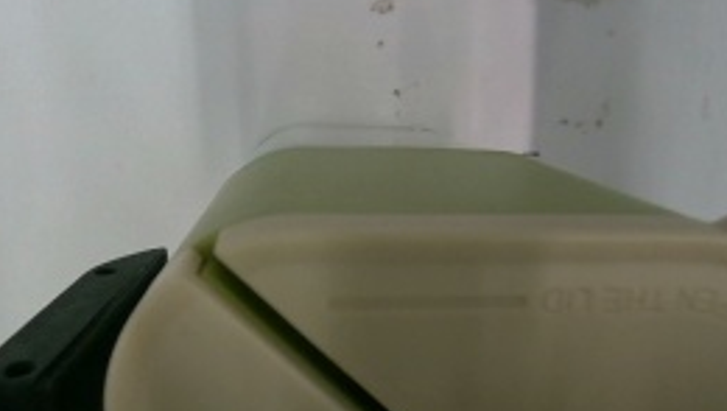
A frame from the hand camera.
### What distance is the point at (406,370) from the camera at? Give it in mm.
60 mm or so.

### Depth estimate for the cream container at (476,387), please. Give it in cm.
The cream container at (476,387) sits about 6.1 cm away.

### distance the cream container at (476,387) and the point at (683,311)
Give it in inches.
approx 0.9 in

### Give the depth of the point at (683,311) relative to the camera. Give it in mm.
Roughly 61 mm from the viewpoint.

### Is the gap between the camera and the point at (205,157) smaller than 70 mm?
No.

